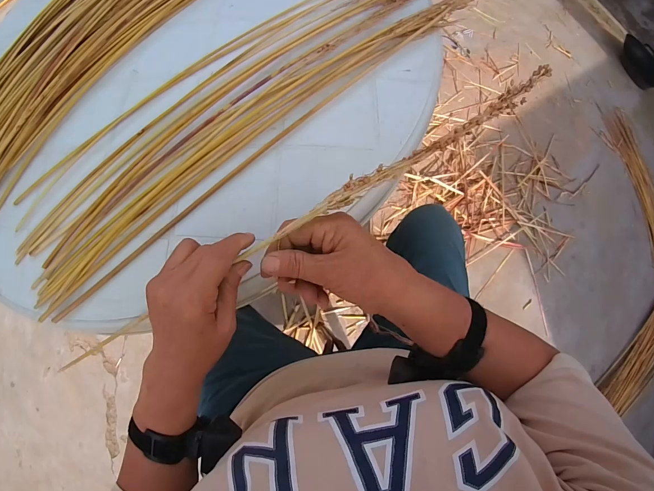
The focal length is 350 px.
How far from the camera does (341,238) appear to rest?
0.816 ft

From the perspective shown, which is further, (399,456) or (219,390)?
(219,390)

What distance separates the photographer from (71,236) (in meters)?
0.290

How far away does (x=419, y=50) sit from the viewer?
37.2 cm

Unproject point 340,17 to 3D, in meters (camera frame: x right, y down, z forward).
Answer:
(0.026, -0.287, 0.371)

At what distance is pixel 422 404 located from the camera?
24.1 centimetres

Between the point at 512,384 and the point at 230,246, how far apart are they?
11.19 inches

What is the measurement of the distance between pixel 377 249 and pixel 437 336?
0.092 m

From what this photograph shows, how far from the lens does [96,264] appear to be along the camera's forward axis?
291 millimetres

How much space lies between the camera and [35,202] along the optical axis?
0.298 metres

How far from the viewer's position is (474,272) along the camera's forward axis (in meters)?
1.038

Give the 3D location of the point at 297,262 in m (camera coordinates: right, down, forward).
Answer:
(-0.022, 0.012, 0.255)

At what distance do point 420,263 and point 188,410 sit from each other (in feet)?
1.337

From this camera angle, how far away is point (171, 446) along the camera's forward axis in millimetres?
250

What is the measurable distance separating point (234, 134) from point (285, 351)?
1.072 feet

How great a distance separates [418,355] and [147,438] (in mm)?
261

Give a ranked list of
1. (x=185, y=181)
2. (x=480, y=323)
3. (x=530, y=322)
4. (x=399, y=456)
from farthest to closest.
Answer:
(x=530, y=322) → (x=185, y=181) → (x=480, y=323) → (x=399, y=456)

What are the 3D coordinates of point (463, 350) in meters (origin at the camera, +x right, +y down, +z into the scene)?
(0.120, 0.090, 0.273)

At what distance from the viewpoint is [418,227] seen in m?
0.583

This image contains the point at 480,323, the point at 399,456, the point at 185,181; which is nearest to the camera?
the point at 399,456

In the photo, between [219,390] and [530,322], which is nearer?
[219,390]

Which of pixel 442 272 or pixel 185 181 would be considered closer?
pixel 185 181

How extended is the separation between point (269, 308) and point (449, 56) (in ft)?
4.111
